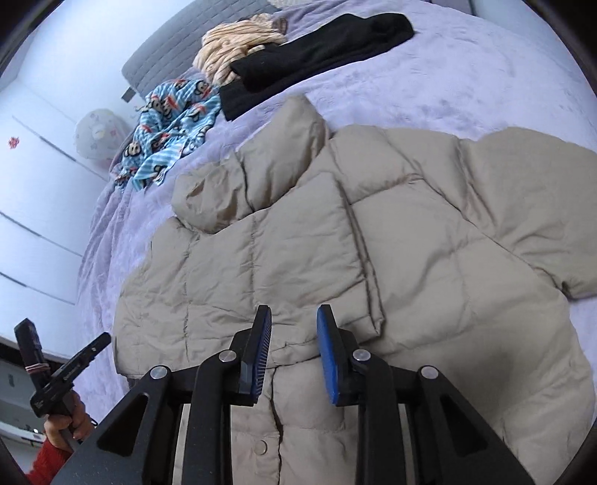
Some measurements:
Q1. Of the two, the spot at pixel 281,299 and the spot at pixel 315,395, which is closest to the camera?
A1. the spot at pixel 315,395

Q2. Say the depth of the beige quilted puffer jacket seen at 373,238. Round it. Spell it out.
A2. six inches

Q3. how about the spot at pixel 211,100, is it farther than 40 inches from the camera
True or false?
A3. false

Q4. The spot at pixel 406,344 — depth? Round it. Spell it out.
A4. five inches

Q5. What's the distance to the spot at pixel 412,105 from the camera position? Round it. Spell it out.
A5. eight inches

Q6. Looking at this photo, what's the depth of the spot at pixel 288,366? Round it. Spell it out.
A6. six inches

